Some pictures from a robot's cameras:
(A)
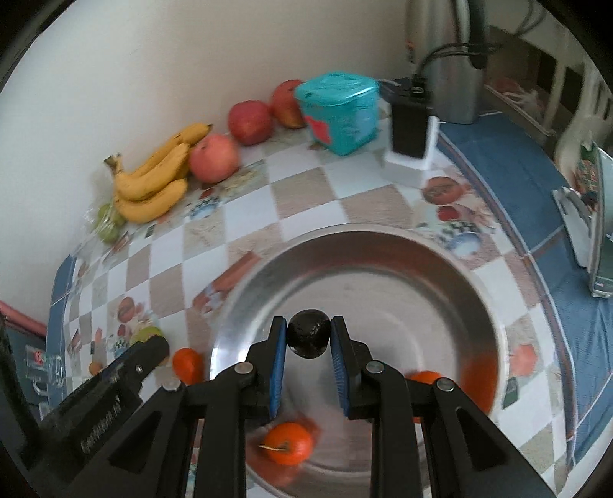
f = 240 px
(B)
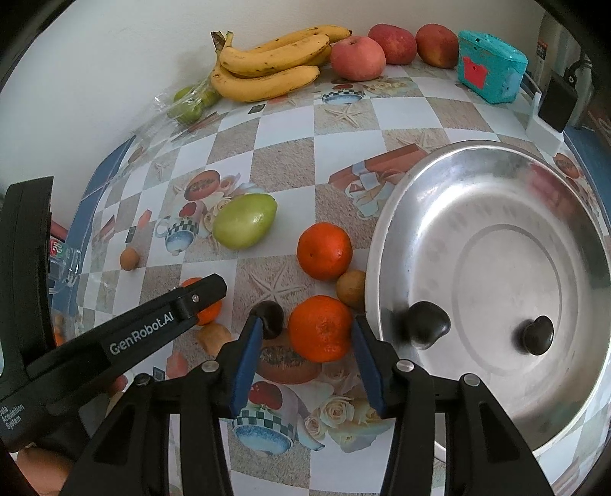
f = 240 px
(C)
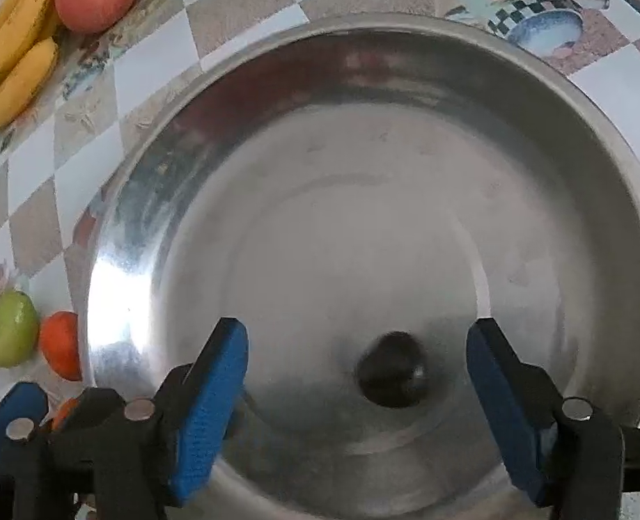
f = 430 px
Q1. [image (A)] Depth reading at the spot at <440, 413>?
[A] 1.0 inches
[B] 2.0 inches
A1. [B]

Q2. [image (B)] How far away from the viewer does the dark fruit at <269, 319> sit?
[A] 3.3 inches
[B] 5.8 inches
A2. [B]

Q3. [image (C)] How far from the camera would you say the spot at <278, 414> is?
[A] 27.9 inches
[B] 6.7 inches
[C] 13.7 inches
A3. [B]

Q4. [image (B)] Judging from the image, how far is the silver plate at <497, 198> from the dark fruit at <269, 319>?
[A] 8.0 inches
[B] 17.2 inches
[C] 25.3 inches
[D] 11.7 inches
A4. [A]

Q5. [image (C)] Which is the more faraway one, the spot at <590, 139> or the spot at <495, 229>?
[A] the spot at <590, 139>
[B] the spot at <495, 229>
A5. [B]

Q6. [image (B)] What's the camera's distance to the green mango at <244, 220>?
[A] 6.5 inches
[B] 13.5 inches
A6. [A]

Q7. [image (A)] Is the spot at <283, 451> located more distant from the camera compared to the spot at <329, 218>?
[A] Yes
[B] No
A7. [B]

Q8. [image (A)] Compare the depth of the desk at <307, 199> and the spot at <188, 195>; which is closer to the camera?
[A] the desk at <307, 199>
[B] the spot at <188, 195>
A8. [A]

